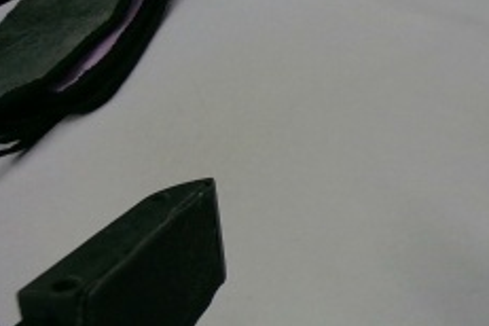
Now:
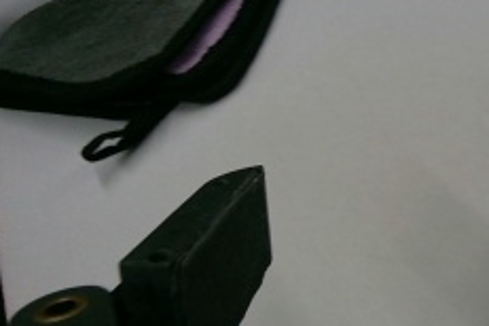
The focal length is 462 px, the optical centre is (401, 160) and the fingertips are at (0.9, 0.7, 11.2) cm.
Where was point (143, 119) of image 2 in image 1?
[34, 129]
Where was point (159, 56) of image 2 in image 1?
[42, 79]
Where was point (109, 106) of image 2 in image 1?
[7, 124]
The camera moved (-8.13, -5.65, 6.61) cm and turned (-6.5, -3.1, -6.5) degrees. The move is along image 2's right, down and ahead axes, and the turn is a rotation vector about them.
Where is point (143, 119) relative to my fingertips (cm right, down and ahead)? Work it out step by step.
Match in image 1: (34, 129)
Lens distortion: small
With the camera's turn undone = (34, 129) rotated by (6.5, 3.1, 6.5) degrees = (75, 39)
Parallax in y = 39 - 119 = -80 px
Pixels from centre = 39 - 160 = -121 px
Depth = (focal length * move down - pixels from centre * move ahead) / parallax = (462 * (-5.65) - (-121) * 6.61) / (-80) = (-2610.3 - (-799.81)) / (-80) = -1810.49 / (-80) = 22.6 cm
Right of the camera = (x - centre x) * depth / focal length = (143 - 401) * 22.6 / 462 = -12.6 cm
Down from the camera = (y - centre y) * depth / focal length = (119 - 160) * 22.6 / 462 = -2.0 cm
Offset = (right, down, depth) - fingertips = (-12.6, -2.0, 22.6) - (0.9, 0.7, 11.2) = (-13.5, -2.7, 11.4) cm
Would the fingertips close on that exact spot? no
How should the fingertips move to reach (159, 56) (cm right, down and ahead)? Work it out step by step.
Match in image 1: (42, 79)
Lens distortion: small
With the camera's turn undone = (42, 79) rotated by (6.5, 3.1, 6.5) degrees = (84, -11)
Parallax in x = 84 - 159 = -75 px
Pixels from centre = 84 - 401 = -317 px
Depth = (focal length * move right - pixels from centre * move ahead) / parallax = (462 * (-8.13) - (-317) * 6.61) / (-75) = (-3756.06 - (-2095.37)) / (-75) = -1660.69 / (-75) = 22.1 cm
Right of the camera = (x - centre x) * depth / focal length = (159 - 401) * 22.1 / 462 = -11.6 cm
Down from the camera = (y - centre y) * depth / focal length = (56 - 160) * 22.1 / 462 = -5.0 cm
Offset = (right, down, depth) - fingertips = (-11.6, -5.0, 22.1) - (0.9, 0.7, 11.2) = (-12.5, -5.7, 10.9) cm
Would the fingertips close on that exact spot? no
